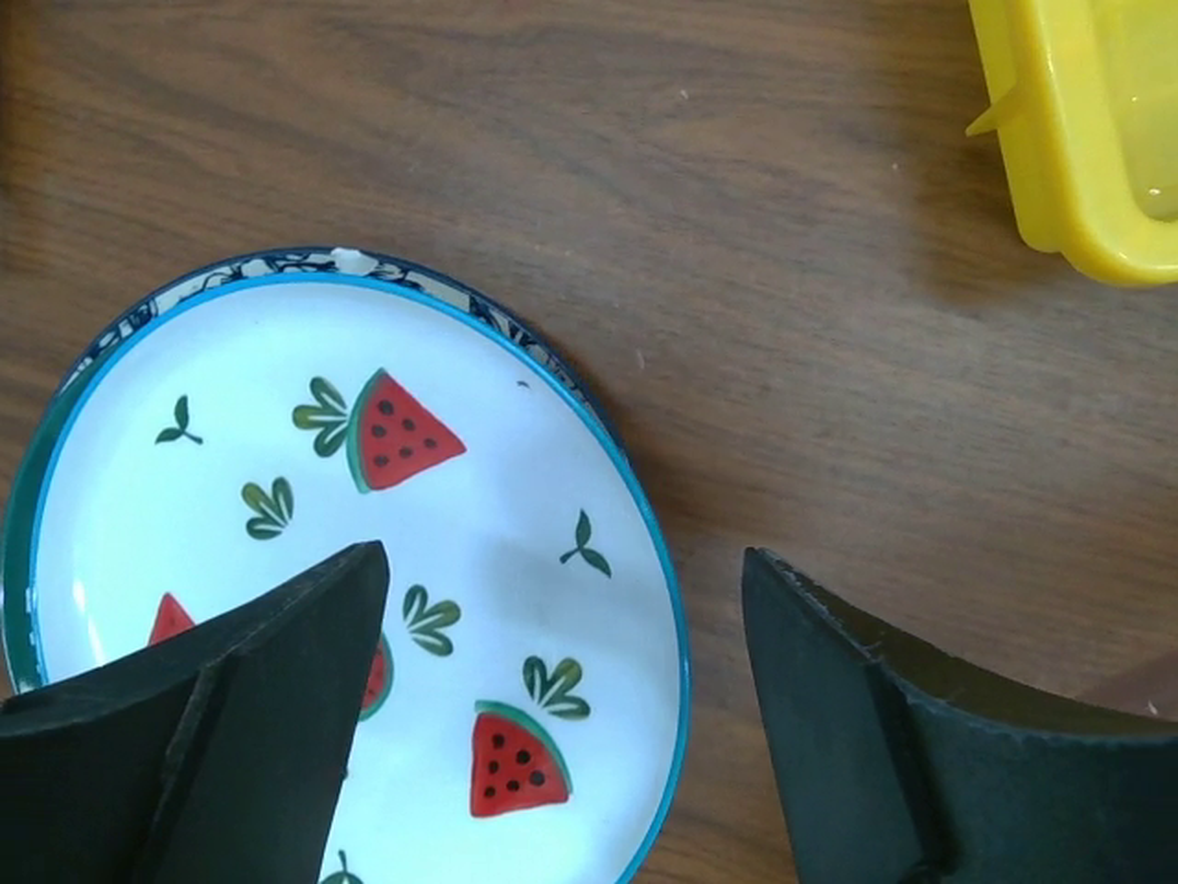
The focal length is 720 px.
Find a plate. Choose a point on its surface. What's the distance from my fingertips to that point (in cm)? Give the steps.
Where the fingertips would meet: pixel (561, 566), depth ~ 14.8 cm
Plate: pixel (277, 413), depth ~ 20.6 cm
Ahead = object depth - fingertip depth = 20.6 - 14.8 = 5.8 cm
Right of the fingertips ~ -8.5 cm
Down from the fingertips ~ -3.4 cm
Total distance = sqrt(ahead**2 + right**2 + down**2) = sqrt(5.8**2 + (-8.5)**2 + (-3.4)**2) = 10.8 cm
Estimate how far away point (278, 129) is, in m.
0.230
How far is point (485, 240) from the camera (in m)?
0.224
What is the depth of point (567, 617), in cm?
19.2
